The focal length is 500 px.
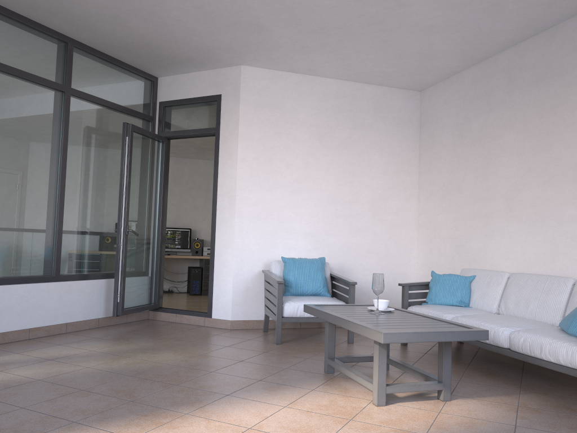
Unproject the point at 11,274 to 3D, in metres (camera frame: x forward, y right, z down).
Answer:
(4.42, -2.45, 0.51)

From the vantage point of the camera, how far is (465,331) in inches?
115

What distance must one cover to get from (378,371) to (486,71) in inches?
139

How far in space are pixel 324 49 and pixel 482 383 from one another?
3374 mm

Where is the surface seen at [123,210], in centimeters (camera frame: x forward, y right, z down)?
(520, -172, -7)

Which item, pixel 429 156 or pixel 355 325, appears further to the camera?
pixel 429 156

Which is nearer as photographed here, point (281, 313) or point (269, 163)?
point (281, 313)

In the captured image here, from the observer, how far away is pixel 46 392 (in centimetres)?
301

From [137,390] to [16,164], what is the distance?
8.34 feet

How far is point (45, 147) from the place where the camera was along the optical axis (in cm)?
472

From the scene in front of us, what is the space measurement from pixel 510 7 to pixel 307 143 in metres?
2.48

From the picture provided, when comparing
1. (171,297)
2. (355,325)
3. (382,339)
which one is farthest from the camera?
(171,297)

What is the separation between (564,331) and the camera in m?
3.37

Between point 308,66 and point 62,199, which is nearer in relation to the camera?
point 62,199

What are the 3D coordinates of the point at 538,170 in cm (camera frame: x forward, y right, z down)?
(440, 220, -40)

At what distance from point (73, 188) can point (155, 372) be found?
235cm

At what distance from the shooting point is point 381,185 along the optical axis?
6.02 meters

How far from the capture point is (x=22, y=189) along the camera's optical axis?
4.52 meters

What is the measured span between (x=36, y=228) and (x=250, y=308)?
228 cm

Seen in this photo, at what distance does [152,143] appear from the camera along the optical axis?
5.72m

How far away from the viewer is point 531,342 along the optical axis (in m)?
3.34

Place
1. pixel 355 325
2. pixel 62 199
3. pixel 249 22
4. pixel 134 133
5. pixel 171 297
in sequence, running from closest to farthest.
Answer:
pixel 355 325
pixel 249 22
pixel 62 199
pixel 134 133
pixel 171 297

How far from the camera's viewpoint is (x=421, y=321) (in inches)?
128
